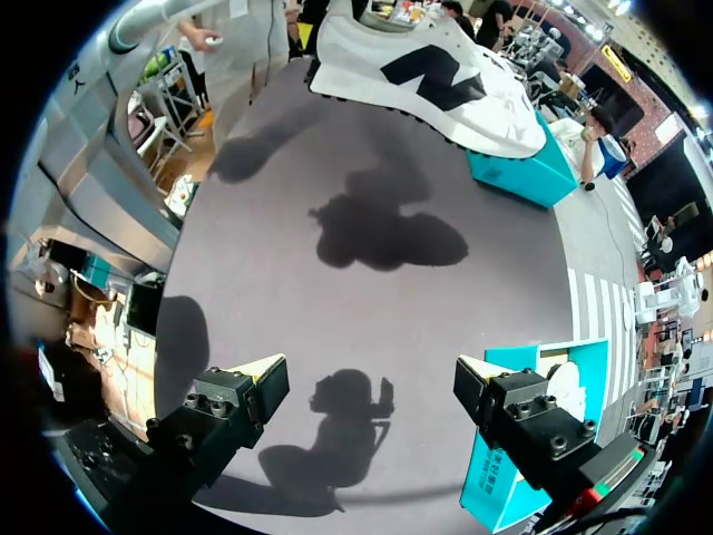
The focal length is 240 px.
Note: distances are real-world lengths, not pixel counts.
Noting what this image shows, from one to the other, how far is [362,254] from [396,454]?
0.367 meters

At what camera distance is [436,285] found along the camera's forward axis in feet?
1.385

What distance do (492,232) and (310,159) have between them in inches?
17.40

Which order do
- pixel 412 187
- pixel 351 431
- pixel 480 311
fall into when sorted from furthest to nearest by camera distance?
pixel 412 187 → pixel 480 311 → pixel 351 431

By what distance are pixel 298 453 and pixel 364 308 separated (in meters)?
0.285

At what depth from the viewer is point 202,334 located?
32.3 centimetres

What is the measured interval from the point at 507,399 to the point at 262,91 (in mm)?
875

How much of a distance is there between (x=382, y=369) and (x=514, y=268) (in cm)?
36.7

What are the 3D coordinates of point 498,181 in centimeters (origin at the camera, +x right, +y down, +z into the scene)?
(32.4, -23.9, 50.7)

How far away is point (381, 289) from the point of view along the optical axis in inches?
15.87

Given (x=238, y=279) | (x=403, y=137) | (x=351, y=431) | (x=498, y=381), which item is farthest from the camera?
(x=403, y=137)

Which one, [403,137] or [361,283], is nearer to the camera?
[361,283]

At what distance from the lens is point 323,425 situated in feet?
1.052

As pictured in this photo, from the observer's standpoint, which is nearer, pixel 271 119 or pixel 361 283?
pixel 361 283

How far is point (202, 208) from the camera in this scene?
0.386m

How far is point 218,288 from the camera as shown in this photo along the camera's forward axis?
35.3 cm

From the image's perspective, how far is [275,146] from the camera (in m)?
0.457

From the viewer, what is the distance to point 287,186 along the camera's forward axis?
0.430 meters

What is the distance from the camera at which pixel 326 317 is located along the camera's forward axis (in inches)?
14.75

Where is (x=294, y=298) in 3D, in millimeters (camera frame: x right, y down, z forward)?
(-129, 40, 374)

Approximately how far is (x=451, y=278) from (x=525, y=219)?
315 mm

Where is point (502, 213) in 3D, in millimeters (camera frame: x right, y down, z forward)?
(327, -152, 509)
